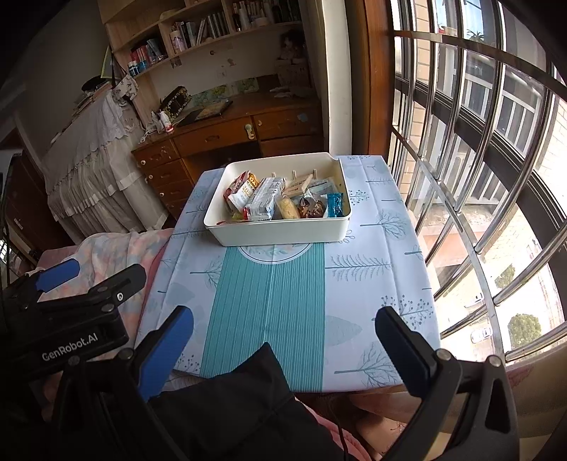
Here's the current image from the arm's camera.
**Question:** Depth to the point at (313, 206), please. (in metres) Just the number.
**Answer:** 0.424

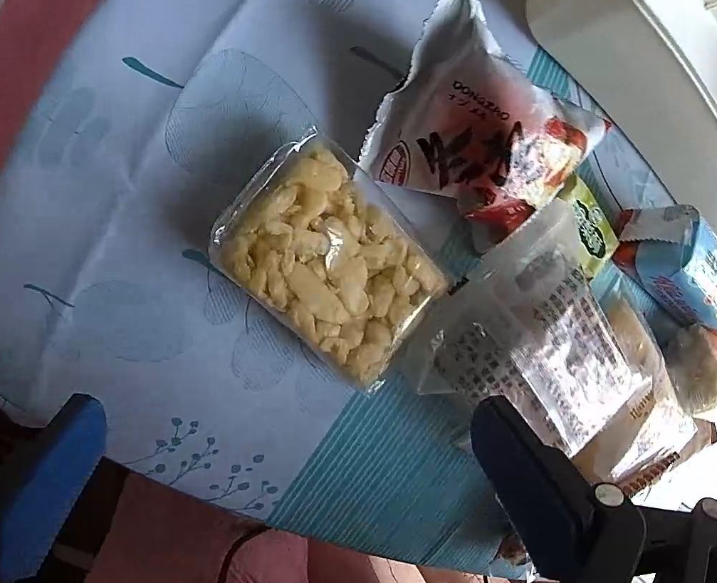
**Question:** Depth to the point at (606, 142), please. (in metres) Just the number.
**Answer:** 0.228

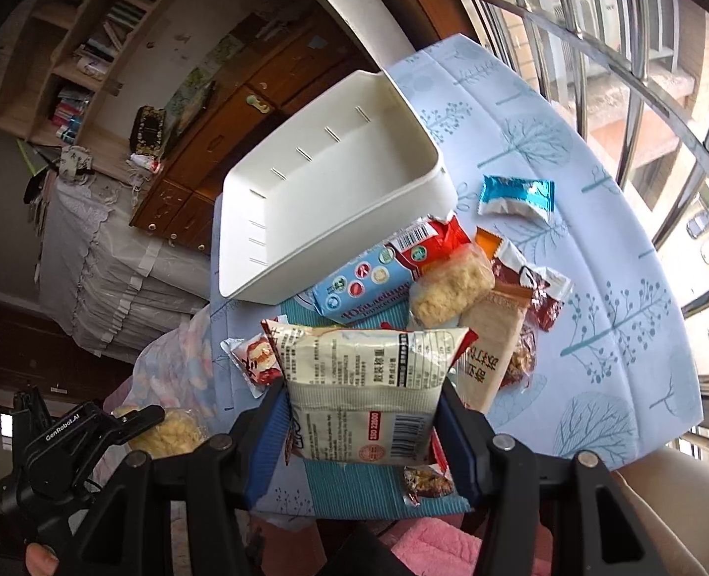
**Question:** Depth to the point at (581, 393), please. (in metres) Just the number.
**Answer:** 0.198

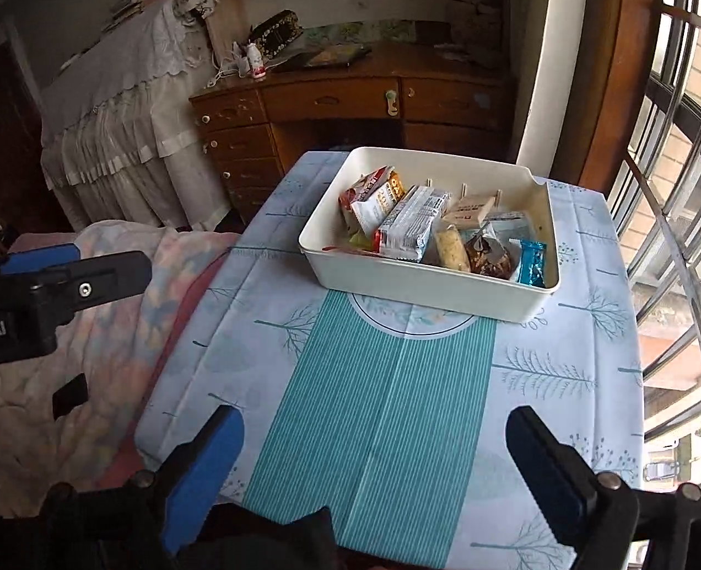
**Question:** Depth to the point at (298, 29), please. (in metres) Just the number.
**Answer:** 1.192

